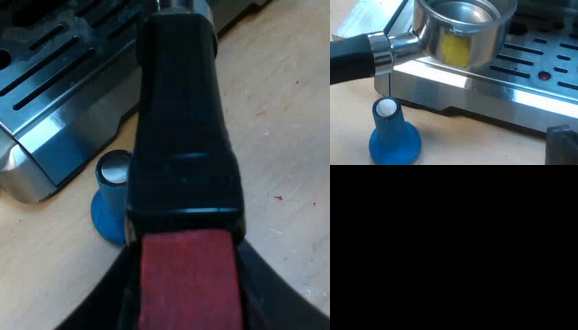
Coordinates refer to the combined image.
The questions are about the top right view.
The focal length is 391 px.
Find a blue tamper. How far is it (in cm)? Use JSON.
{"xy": [393, 138], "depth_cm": 34.6}
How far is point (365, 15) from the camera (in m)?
0.433
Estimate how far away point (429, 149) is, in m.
0.380
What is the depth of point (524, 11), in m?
0.409
